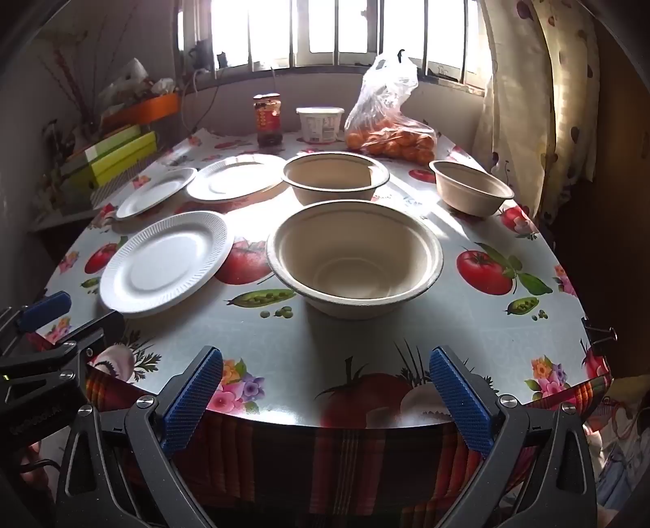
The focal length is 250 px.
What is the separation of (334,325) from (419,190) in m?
0.28

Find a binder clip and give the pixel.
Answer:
(599, 335)

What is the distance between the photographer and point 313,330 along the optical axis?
7.11 inches

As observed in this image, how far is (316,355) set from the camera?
165 mm

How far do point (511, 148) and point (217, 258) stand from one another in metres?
0.67

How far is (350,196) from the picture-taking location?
24.4 centimetres

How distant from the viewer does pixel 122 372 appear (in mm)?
139

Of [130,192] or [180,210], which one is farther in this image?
[130,192]

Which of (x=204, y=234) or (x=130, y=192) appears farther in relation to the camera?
(x=130, y=192)

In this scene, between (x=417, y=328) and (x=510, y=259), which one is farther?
(x=510, y=259)

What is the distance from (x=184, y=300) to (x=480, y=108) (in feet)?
3.16

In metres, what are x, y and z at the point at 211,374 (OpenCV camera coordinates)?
(-0.048, 0.042, 0.092)

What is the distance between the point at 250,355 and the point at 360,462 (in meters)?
0.10

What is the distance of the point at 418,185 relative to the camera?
37.3 centimetres

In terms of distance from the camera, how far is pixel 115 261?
0.755 feet

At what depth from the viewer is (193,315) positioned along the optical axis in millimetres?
189

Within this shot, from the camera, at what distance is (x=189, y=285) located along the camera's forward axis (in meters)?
0.20

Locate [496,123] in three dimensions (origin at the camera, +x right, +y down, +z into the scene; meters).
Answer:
(0.437, -0.388, 0.431)
